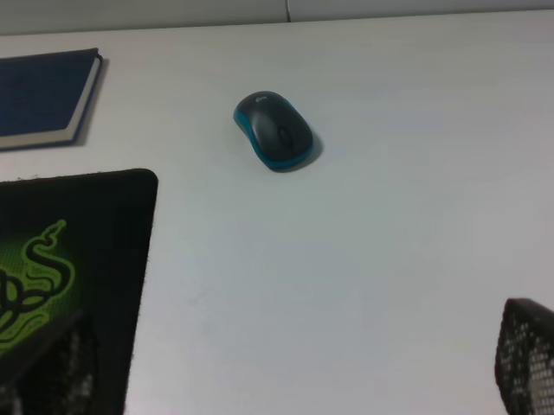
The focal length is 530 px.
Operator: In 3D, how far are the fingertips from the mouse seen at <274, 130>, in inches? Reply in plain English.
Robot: About 15.2 in from the mouse seen at <274, 130>.
